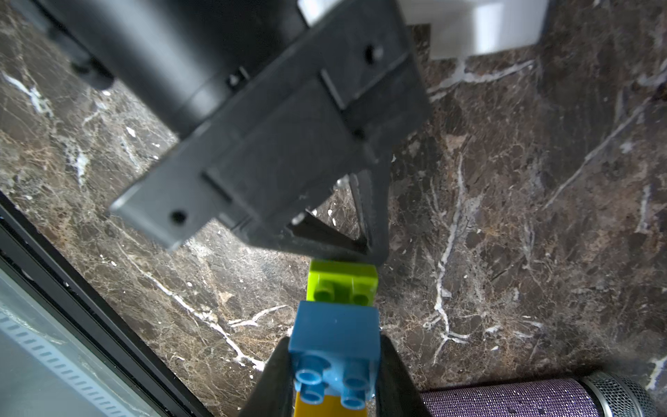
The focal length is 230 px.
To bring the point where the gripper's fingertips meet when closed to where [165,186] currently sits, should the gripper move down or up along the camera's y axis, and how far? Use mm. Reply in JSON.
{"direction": "up", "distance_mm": 55}

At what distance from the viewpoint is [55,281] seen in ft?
0.775

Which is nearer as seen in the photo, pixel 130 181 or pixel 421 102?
pixel 421 102

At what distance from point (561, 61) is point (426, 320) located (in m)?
0.226

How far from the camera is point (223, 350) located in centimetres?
27.5

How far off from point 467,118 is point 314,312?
0.161 m

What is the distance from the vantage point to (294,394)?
108 millimetres

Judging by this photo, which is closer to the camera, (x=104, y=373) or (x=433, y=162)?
(x=433, y=162)

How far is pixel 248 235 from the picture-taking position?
8.0 cm

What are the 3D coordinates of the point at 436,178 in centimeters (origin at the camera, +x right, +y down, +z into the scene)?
(8.4, -2.7, 18.4)

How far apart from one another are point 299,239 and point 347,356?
0.042 m

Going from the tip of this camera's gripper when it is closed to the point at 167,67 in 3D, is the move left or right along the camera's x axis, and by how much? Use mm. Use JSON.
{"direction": "left", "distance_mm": 38}

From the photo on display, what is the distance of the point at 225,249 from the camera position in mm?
216

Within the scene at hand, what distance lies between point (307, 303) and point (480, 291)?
0.696 ft

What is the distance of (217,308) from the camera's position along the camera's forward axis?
0.247 metres

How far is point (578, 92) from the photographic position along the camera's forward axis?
0.158 metres

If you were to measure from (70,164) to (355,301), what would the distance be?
24.3cm

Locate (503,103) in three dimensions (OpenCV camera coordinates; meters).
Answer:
(0.120, -0.071, 0.162)

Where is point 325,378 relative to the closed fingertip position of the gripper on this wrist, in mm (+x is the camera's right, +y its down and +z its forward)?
(-2, 5, -10)

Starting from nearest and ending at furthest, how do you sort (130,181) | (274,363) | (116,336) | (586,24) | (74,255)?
(274,363) < (586,24) < (130,181) < (74,255) < (116,336)

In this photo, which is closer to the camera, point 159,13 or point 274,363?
point 159,13

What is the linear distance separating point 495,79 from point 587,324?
267 mm

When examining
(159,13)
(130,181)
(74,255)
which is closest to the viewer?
(159,13)

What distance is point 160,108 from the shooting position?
6.0 cm

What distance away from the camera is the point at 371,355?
78 millimetres

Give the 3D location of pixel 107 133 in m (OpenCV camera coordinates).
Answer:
(-0.168, -0.057, 0.175)

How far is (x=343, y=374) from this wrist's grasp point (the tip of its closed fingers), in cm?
1.6
